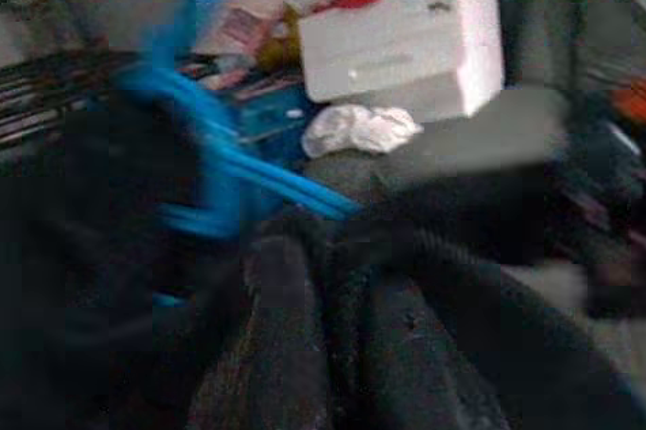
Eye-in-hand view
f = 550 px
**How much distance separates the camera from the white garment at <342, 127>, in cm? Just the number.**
111.5

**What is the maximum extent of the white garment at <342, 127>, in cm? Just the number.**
23.5

